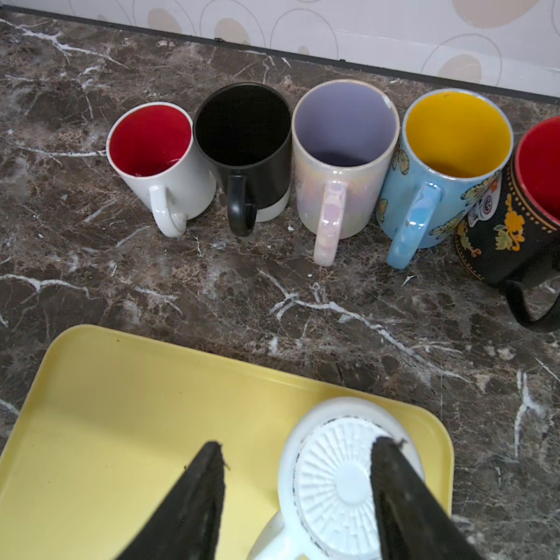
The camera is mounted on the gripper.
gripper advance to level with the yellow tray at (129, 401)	15.3 centimeters
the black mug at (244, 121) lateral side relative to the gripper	Left
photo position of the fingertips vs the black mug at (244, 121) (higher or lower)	Lower
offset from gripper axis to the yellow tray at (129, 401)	Left: 15.7 centimeters and down: 14.3 centimeters
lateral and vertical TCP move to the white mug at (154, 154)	Left: 15.3 centimeters and up: 4.6 centimeters
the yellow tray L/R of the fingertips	Left
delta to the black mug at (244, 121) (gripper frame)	Left: 5.0 centimeters, up: 7.7 centimeters and forward: 28.2 centimeters
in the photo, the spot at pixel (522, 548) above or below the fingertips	Below
